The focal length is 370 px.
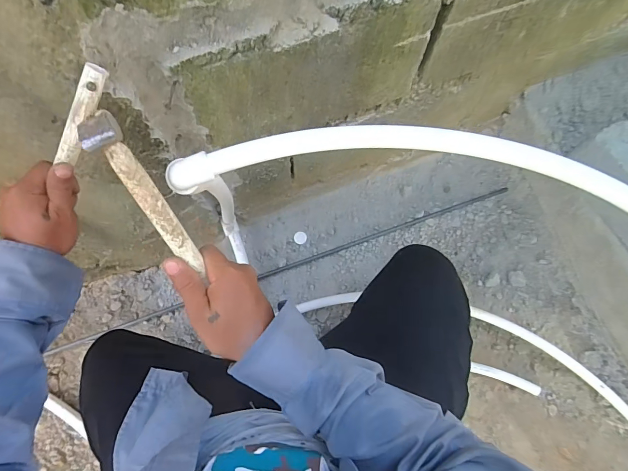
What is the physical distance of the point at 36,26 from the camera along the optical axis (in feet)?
1.011

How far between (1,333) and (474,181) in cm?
89.2

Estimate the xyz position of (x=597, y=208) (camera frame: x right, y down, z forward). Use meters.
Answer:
(0.523, -0.049, 0.712)

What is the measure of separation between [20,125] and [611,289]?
0.983 m

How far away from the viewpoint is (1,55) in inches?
12.56

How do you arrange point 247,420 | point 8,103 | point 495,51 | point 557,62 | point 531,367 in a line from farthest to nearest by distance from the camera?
point 531,367 > point 557,62 > point 495,51 > point 247,420 > point 8,103

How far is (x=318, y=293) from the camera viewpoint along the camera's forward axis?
2.842ft

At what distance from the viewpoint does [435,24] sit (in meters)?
0.508

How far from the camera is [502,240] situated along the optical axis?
0.853 m

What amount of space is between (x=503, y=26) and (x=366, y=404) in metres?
0.549

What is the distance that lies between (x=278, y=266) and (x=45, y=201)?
0.539 meters

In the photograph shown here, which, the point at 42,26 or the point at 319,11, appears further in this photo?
the point at 319,11

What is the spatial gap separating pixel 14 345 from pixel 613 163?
0.839 meters

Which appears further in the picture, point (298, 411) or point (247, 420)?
point (247, 420)

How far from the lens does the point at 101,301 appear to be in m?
0.872

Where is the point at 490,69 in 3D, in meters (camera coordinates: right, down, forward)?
(0.302, -0.286, 0.656)

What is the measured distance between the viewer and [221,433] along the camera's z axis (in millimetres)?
505

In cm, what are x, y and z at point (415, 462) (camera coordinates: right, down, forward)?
(8.9, 20.1, 33.2)

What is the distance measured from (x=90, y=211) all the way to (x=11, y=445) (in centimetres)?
38.9

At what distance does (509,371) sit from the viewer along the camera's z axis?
0.819 metres

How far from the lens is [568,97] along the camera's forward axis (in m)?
0.738

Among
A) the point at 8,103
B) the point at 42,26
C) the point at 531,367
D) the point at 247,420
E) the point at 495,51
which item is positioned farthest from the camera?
the point at 531,367
